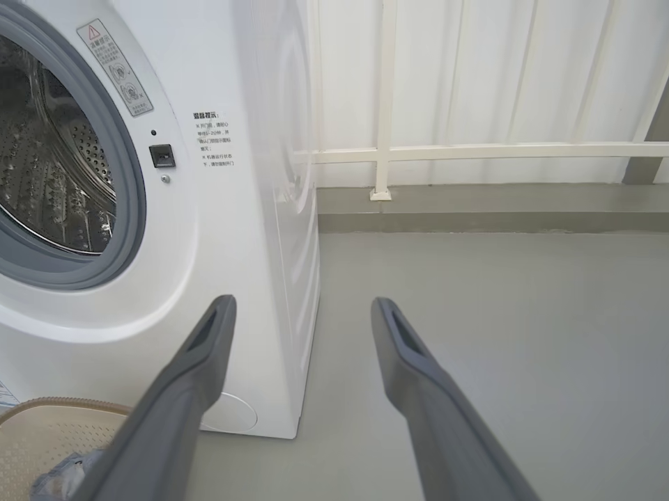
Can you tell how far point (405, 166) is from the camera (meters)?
1.180 m from the camera.
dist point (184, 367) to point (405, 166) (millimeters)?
I get 1181 mm.
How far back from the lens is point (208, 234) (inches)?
About 12.9 in.
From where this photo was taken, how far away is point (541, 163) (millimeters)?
Estimated at 1173 mm.
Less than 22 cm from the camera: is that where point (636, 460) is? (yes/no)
No.
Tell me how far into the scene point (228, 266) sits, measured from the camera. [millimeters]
Its depth is about 346 mm.
